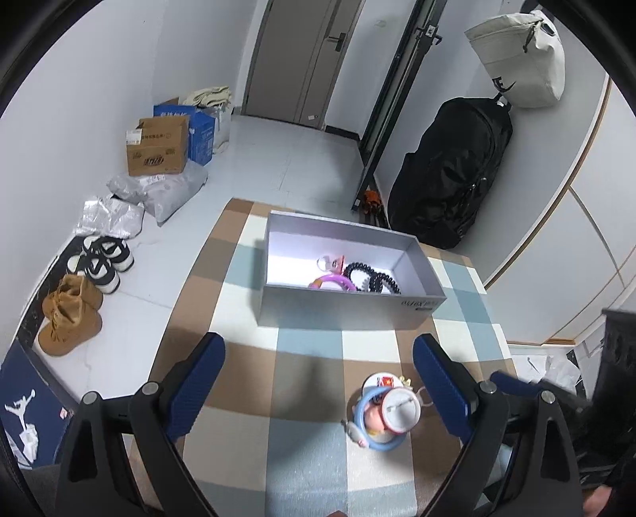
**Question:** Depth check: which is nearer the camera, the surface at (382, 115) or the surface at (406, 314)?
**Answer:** Looking at the surface at (382, 115) and the surface at (406, 314), what sits nearer the lens is the surface at (406, 314).

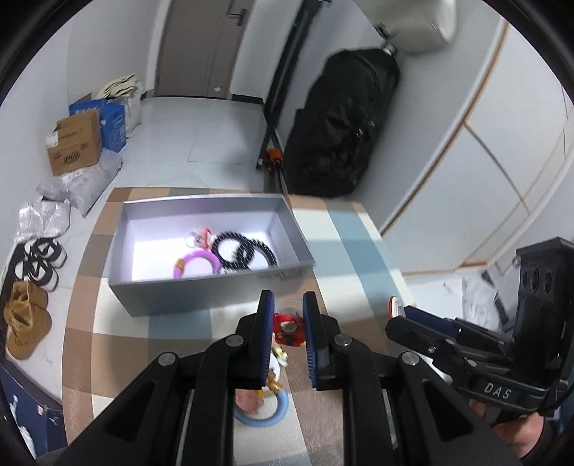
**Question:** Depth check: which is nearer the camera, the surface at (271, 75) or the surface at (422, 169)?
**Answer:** Looking at the surface at (271, 75) and the surface at (422, 169), what sits nearer the lens is the surface at (422, 169).

